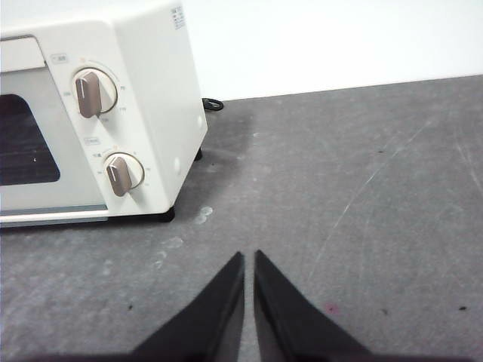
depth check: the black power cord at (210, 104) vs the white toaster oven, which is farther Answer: The black power cord
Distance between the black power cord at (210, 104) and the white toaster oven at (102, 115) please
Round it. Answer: 40 centimeters
